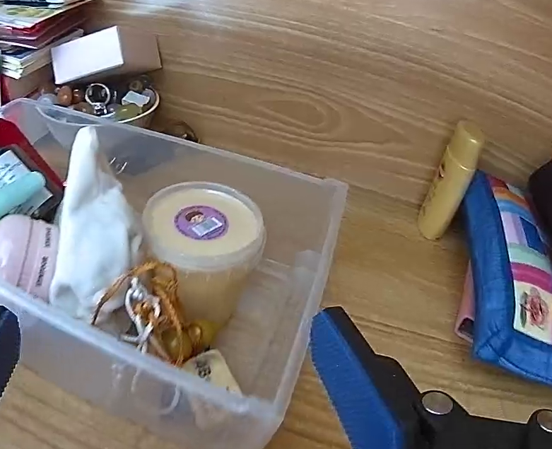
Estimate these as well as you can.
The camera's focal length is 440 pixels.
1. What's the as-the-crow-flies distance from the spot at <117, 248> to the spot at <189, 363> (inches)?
Straight line: 2.8in.
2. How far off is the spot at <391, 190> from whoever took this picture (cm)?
It's roughly 41.5cm from the lens.
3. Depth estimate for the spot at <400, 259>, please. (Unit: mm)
About 353mm.
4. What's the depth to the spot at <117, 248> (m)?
It's 0.193m away.
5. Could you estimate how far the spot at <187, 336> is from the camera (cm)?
Close to 21.6cm.
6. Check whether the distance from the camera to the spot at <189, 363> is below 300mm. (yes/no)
Yes.
